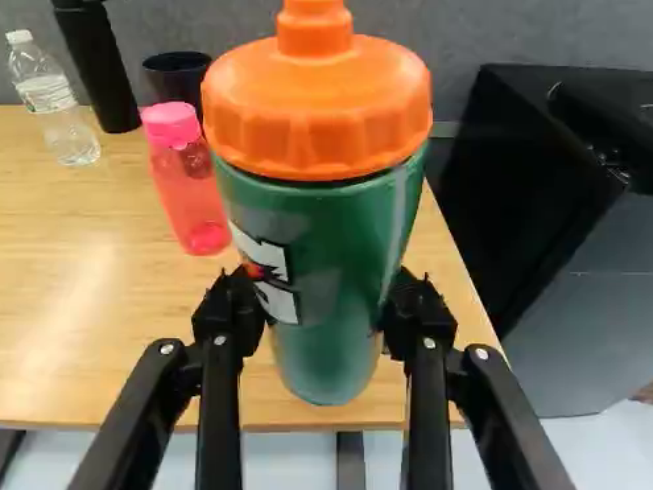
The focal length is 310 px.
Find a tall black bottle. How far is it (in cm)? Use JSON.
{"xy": [78, 0], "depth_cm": 47.6}
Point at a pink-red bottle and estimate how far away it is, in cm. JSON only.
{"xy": [181, 161], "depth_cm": 31.2}
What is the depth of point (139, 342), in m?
0.318
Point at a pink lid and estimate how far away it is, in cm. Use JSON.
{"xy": [172, 126], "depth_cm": 29.0}
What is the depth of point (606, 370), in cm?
67.2
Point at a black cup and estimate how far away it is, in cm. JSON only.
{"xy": [174, 73], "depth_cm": 40.1}
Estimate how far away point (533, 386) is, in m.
0.725
